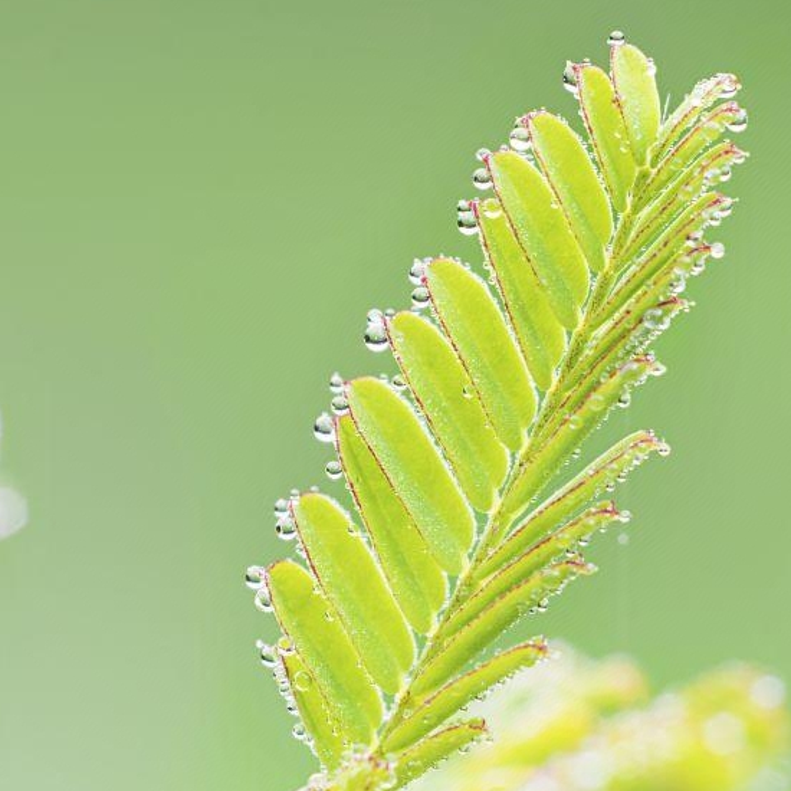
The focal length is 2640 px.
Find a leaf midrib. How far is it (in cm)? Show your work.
Pixel: (519, 463)
Opposite edges: (377, 755), (657, 137)
Size in pixels = sqrt((657 - 377)**2 + (755 - 137)**2) = 678 px
Physical size ~ 2.6 cm
Distance from the camera = focal length * physical size / size in pixels = 2640 * 2.6 / 678 = 10.1 cm
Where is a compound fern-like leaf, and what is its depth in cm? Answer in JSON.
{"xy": [496, 417], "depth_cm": 10.0}
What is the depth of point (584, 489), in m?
0.099
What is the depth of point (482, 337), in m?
0.101
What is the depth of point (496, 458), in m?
0.100
